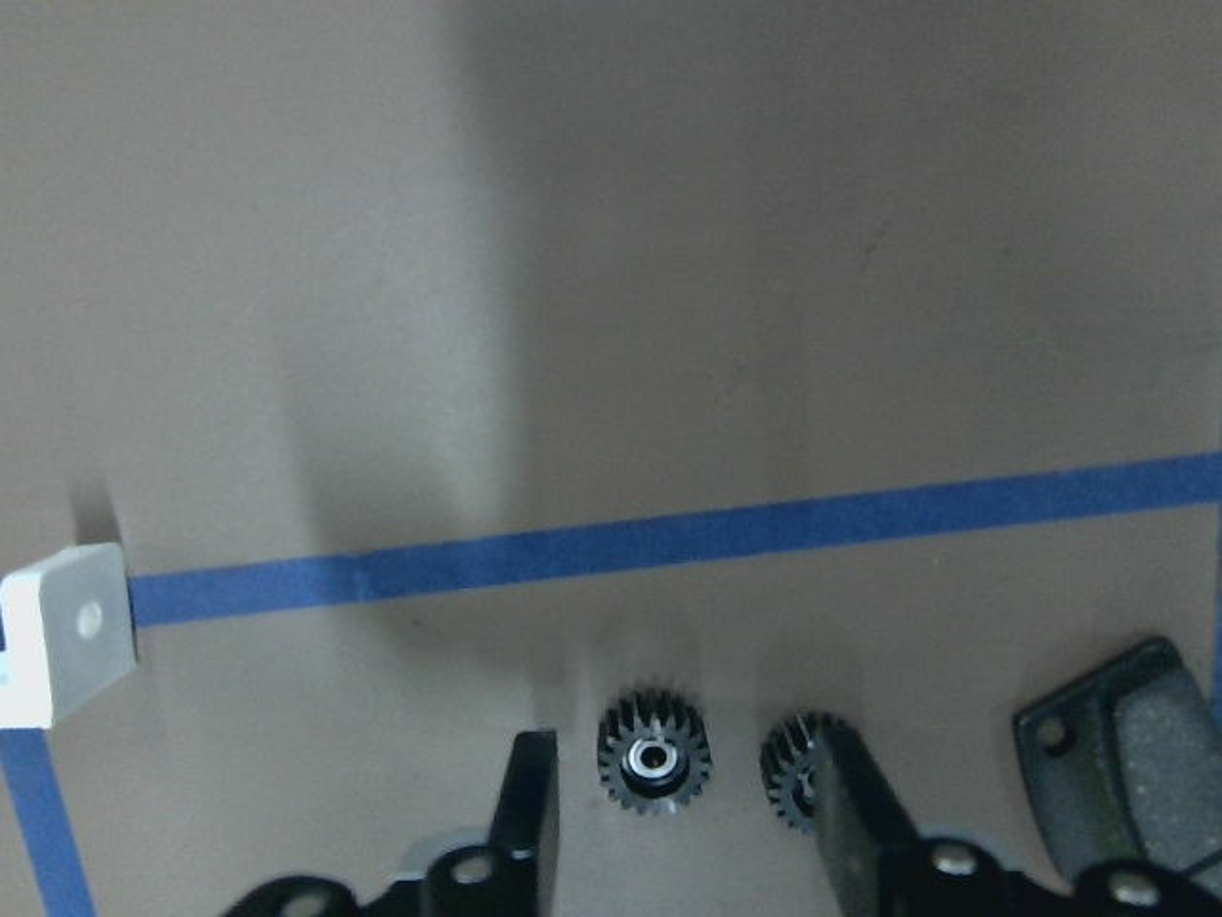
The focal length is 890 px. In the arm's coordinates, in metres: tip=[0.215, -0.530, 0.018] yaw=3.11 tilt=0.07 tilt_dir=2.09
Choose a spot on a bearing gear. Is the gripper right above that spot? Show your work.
Bearing gear: pixel (650, 759)
Spot straight below the gripper: (678, 750)
Error right in the image ≈ -0.005 m
Error up in the image ≈ -0.002 m
Image right, in the arm's axes = (cos(yaw), sin(yaw)) = (cos(3.11), sin(3.11)) = (-1.000, 0.032)
Image up, in the arm's axes = (-sin(yaw), cos(yaw)) = (-0.032, -1.000)
Move = error right × image right + error up × image up = -0.005 × (-1.000, 0.032) + (-0.002) × (-0.032, -1.000) = (0.005, 0.002) m
Target = tip + move = (0.215, -0.530) + (0.005, 0.002) = (0.220, -0.528) m
Distance to move = √(0.005² + 0.002²) = 0.005 m
Lined up (within 0.02 m)? 0.005 < 0.02, so yes
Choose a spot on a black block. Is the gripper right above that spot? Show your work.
Black block: pixel (1117, 734)
Spot straight below the gripper: (678, 750)
Error right in the image ≈ 0.085 m
Error up in the image ≈ 0.002 m
Image right, in the arm's axes = (cos(yaw), sin(yaw)) = (cos(3.11), sin(3.11)) = (-1.000, 0.032)
Image up, in the arm's axes = (-sin(yaw), cos(yaw)) = (-0.032, -1.000)
Move = error right × image right + error up × image up = 0.085 × (-1.000, 0.032) + 0.002 × (-0.032, -1.000) = (-0.085, 0.001) m
Target = tip + move = (0.215, -0.530) + (-0.085, 0.001) = (0.130, -0.529) m
Distance to move = √((-0.085)² + 0.001²) = 0.085 m
Lined up (within 0.02 m)? 0.085 ≥ 0.02, so no
